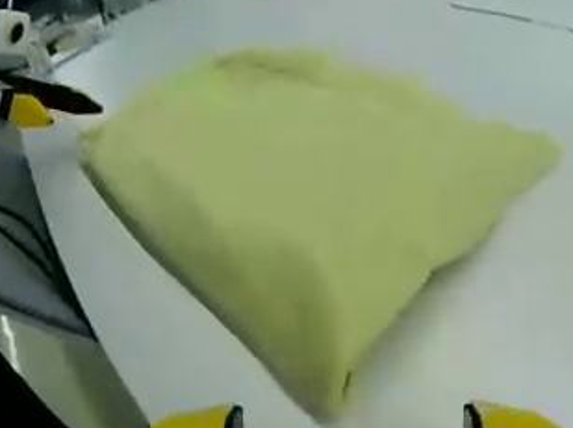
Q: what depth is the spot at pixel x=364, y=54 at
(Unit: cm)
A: 39.3 centimetres.
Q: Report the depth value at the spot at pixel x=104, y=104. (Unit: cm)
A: 52.0 centimetres.
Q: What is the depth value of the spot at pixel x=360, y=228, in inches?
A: 7.3 inches.
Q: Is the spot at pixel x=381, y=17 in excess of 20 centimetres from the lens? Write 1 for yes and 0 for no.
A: 1
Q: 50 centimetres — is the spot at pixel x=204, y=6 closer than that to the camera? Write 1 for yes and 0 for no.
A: 0
